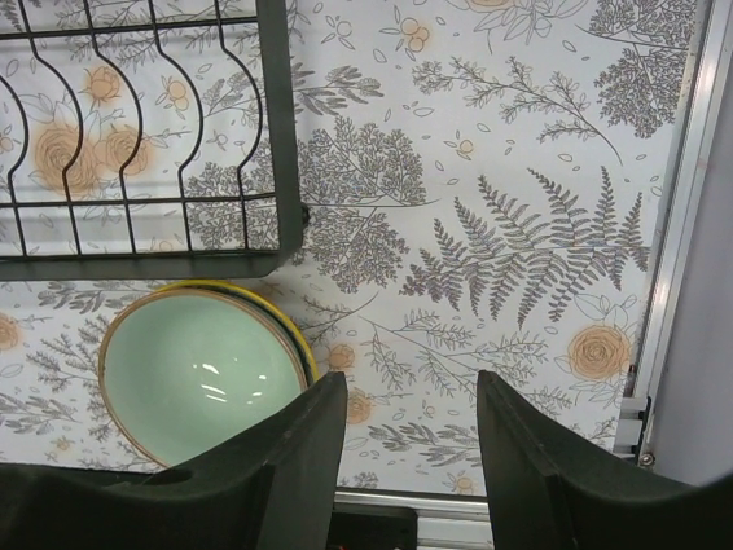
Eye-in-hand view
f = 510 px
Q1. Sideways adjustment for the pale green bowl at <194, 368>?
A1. 13.5 cm to the left.

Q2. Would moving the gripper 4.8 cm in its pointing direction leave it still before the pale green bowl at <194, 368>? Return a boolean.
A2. True

